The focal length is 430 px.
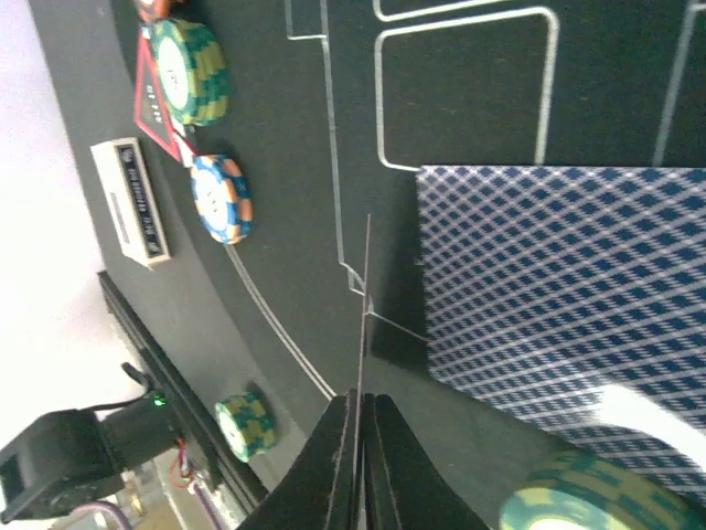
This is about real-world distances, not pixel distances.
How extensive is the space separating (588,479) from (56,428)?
0.461m

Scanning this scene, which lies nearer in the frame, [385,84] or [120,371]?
[385,84]

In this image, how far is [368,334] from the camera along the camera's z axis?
0.150 metres

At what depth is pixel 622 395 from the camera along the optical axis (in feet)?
0.285

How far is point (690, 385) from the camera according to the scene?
77 millimetres

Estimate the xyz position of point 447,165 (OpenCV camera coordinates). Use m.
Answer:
(0.024, -0.024, 0.103)

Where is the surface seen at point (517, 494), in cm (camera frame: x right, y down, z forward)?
(3.8, 5.1, 9.7)

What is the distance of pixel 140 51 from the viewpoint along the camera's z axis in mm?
207

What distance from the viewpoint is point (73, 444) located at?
1.289 feet

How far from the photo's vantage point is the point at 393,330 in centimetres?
13.9

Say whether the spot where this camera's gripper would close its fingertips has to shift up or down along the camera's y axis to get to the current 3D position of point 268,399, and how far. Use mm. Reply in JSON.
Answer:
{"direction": "down", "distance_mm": 44}

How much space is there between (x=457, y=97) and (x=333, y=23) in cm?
4.6

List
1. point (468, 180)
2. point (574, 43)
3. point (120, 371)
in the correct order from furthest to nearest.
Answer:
1. point (120, 371)
2. point (468, 180)
3. point (574, 43)

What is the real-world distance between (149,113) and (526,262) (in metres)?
0.209

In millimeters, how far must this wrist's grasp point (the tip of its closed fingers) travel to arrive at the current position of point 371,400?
11

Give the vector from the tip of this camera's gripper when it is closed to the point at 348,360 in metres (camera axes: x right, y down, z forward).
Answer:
(-0.003, 0.003, 0.071)

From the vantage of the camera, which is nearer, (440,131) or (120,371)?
(440,131)

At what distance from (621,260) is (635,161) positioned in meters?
0.018

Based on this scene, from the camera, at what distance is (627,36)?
0.069 metres

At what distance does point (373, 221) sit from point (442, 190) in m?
0.029

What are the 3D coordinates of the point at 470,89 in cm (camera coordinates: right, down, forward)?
(2.6, -3.8, 9.2)

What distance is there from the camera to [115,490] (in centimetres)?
42.2

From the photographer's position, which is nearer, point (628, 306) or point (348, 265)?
point (628, 306)

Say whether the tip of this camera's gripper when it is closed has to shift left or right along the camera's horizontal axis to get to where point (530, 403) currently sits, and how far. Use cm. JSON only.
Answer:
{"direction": "right", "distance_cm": 4.2}

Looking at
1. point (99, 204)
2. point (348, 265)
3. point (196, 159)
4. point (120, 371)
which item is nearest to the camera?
point (348, 265)

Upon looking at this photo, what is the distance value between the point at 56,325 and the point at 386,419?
75.8cm

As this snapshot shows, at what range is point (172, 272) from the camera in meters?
0.328
